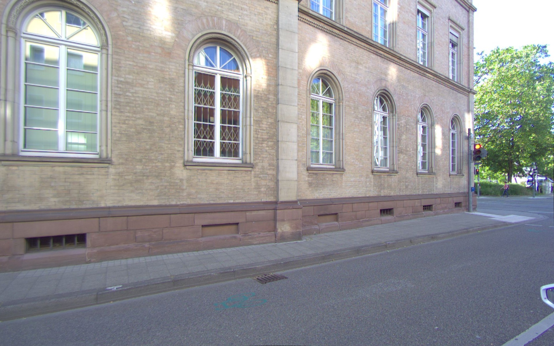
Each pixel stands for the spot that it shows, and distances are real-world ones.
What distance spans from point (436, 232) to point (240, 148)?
20.1 feet

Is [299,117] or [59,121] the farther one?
[299,117]

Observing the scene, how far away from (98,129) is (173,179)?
62.7 inches

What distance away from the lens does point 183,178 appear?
5.97m

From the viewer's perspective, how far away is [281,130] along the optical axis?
6.97 meters

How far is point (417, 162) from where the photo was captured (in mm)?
12121

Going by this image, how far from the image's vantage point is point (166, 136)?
19.0 feet

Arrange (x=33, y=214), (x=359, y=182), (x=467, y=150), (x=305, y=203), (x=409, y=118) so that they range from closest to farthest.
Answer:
(x=33, y=214)
(x=305, y=203)
(x=359, y=182)
(x=409, y=118)
(x=467, y=150)

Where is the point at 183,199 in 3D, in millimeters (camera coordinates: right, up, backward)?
(-2011, -491, -5940)

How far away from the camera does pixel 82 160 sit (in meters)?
5.11

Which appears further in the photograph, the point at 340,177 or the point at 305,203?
the point at 340,177

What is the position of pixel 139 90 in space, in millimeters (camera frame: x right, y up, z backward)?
(-2731, 1586, -5566)

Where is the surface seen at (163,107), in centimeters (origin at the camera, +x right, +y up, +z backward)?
(-236, 133, -578)

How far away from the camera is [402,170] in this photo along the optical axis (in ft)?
35.9

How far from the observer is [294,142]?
23.8 ft

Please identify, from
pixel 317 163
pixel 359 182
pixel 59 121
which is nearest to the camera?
pixel 59 121

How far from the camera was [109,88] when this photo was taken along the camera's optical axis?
17.5 feet

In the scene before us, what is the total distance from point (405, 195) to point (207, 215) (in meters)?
8.03

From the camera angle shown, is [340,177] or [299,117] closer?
[299,117]

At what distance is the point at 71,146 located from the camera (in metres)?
5.65

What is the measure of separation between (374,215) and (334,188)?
206cm

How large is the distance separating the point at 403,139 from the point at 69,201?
10.5m

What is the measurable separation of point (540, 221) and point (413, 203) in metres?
4.86
